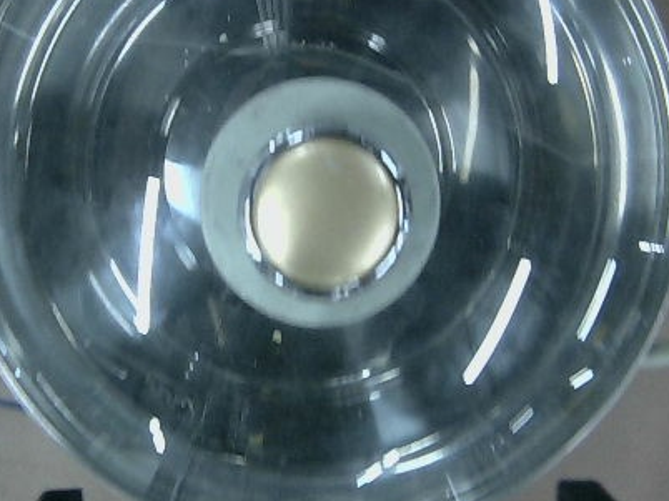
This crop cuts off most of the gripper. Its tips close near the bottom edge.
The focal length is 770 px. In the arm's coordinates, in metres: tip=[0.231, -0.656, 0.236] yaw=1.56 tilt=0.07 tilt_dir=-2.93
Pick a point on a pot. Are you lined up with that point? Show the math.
Pot: pixel (312, 192)
Where the gripper would land: (290, 314)
Offset right in the picture ≈ 0.002 m
Offset up in the picture ≈ 0.063 m
Picture right, in the arm's axes = (cos(yaw), sin(yaw)) = (cos(1.56), sin(1.56)) = (0.011, 1.000)
Picture up, in the arm's axes = (-sin(yaw), cos(yaw)) = (-1.000, 0.011)
Move = offset right × picture right + offset up × picture up = 0.002 × (0.011, 1.000) + 0.063 × (-1.000, 0.011) = (-0.063, 0.003) m
Goal = tip + move = (0.231, -0.656) + (-0.063, 0.003) = (0.168, -0.653) m
Distance to move = √((-0.063)² + 0.003²) = 0.063 m
Lined up (within 0.02 m)? 0.063 ≥ 0.02, so no
